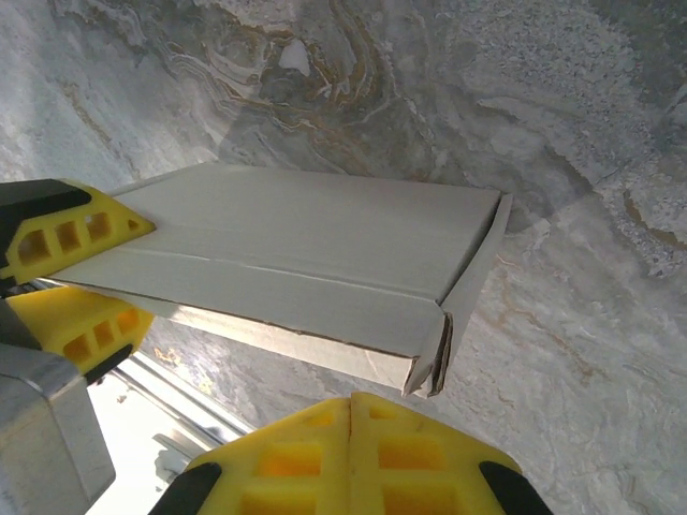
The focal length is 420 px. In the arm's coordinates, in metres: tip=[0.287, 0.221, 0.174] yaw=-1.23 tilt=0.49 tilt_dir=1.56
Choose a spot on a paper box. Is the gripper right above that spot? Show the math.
Paper box: pixel (311, 252)
Going straight down, the gripper lands at: (377, 378)
Offset right in the picture ≈ -0.040 m
Offset up in the picture ≈ 0.021 m
Picture right, in the arm's axes = (cos(yaw), sin(yaw)) = (cos(-1.23), sin(-1.23)) = (0.334, -0.942)
Picture up, in the arm's axes = (-sin(yaw), cos(yaw)) = (0.942, 0.334)
Move = offset right * picture right + offset up * picture up = -0.040 * (0.334, -0.942) + 0.021 * (0.942, 0.334) = (0.006, 0.045) m
New position = tip + move = (0.287, 0.221) + (0.006, 0.045) = (0.293, 0.266) m
Distance to move = sqrt(0.006^2 + 0.045^2) = 0.045 m
Lined up (within 0.02 m)? 0.045 >= 0.02, so no
